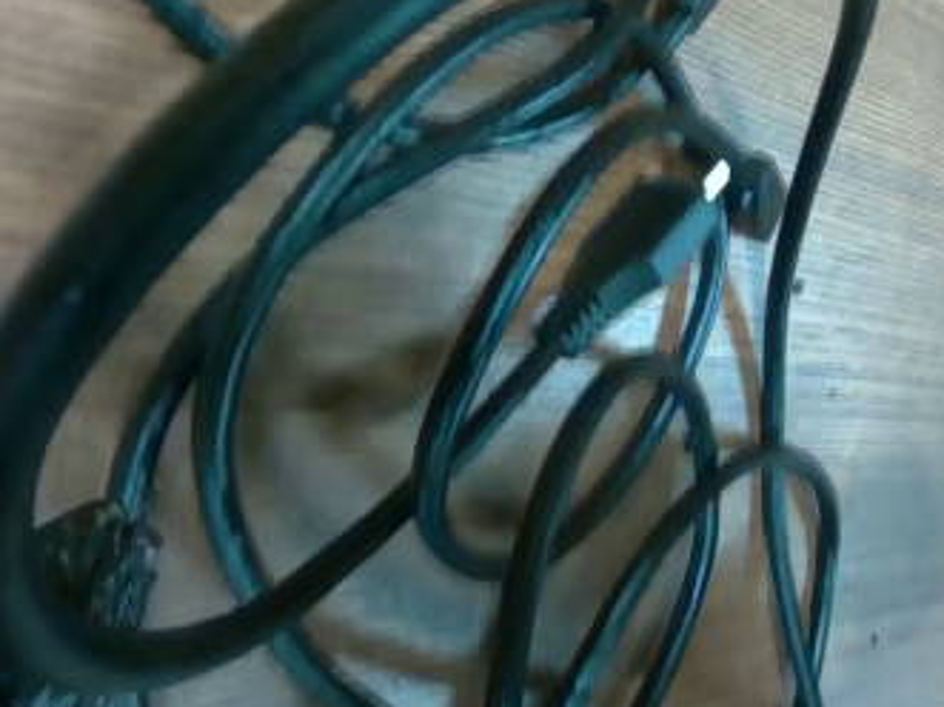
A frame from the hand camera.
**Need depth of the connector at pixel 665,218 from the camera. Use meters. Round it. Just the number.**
0.19

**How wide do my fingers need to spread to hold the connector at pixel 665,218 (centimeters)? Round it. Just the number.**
2

